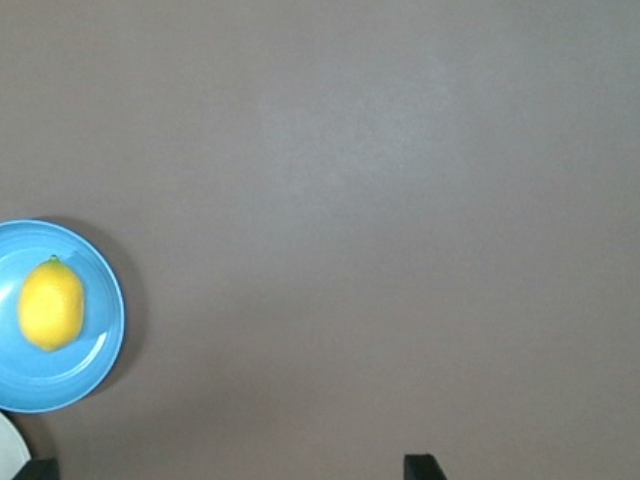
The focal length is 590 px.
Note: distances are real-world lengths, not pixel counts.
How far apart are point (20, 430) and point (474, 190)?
0.544 m

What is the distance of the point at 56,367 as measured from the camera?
585mm

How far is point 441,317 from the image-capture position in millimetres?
622

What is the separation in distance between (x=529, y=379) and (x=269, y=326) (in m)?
0.279

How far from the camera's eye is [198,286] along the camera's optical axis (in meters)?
0.603

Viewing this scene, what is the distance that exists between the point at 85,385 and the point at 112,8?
389 mm

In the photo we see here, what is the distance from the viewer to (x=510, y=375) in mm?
628

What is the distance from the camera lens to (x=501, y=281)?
24.60 inches

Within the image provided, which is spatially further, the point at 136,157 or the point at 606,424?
the point at 606,424

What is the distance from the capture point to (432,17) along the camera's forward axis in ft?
2.006

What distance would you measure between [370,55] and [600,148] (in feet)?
0.841

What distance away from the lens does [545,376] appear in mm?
631

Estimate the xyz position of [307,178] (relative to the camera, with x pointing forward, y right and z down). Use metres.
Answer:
(0.608, -0.014, -0.063)

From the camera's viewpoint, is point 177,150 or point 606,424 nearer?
point 177,150

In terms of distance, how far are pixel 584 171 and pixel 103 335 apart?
527 millimetres

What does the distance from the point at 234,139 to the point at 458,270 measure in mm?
269

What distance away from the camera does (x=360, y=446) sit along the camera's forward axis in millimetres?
619

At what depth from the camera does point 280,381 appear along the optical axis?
0.612 metres

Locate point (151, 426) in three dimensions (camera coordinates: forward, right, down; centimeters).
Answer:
(60.4, -17.9, 19.8)

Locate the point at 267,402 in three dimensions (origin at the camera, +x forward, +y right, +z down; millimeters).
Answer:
(612, -56, 172)
